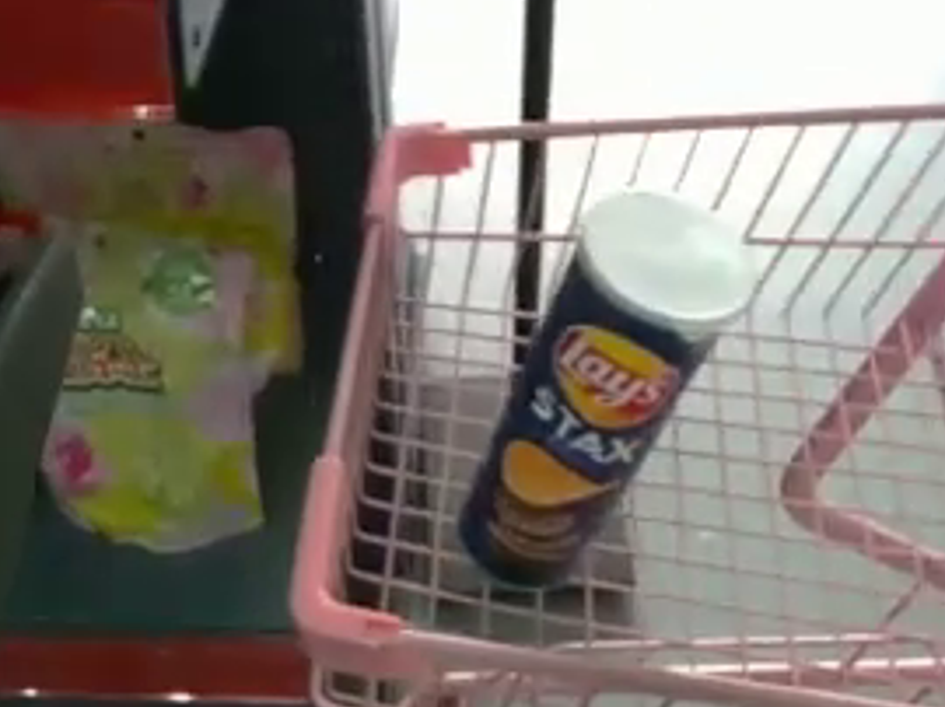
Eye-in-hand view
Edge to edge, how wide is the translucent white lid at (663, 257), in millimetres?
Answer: approximately 65 mm
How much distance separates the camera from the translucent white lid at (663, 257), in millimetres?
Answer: approximately 417 mm
